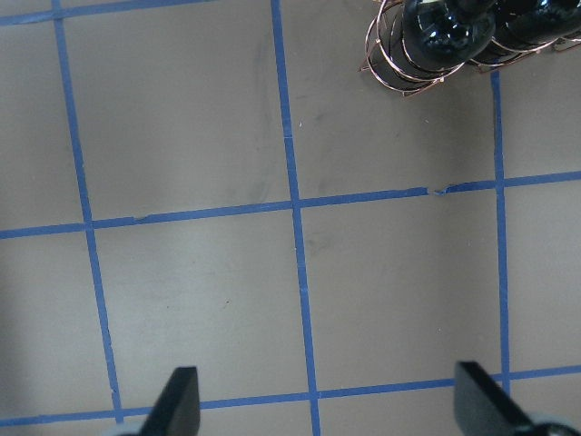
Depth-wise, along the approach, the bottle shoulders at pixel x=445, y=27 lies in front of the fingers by 0.16 m.
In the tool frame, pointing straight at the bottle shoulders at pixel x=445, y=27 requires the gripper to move up.
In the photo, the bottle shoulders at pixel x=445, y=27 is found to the right of the gripper.
